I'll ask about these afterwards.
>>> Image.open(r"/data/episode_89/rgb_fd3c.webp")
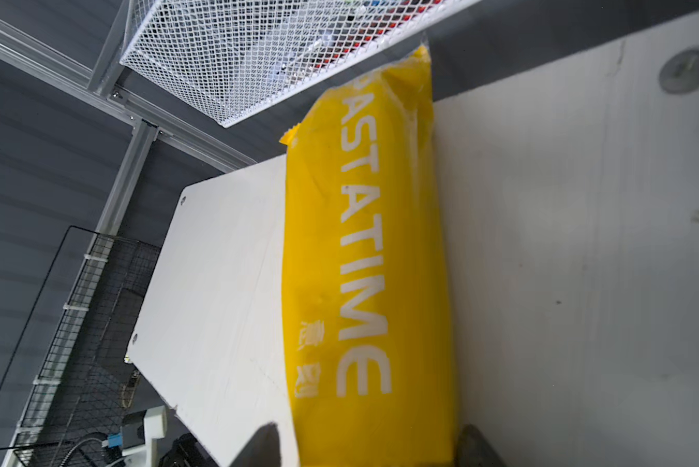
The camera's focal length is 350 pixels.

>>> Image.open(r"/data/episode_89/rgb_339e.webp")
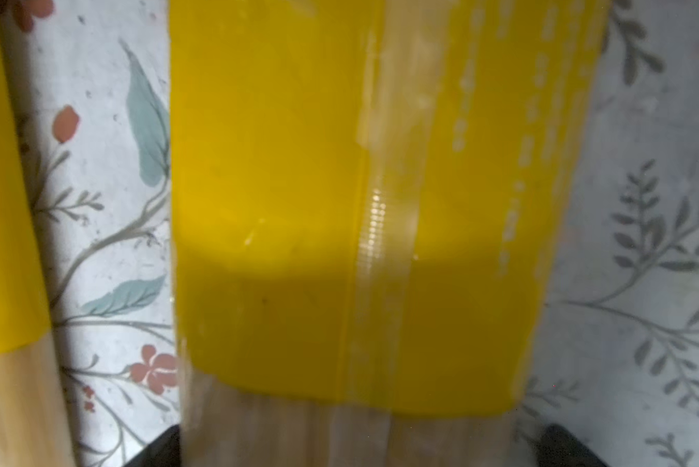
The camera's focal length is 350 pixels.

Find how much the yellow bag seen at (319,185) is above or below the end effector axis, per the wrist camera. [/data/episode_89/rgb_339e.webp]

A correction of 0.069 metres up.

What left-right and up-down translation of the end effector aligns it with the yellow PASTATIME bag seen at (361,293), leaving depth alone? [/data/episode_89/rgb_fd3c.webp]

Roughly 0.001 metres left and 0.029 metres up.

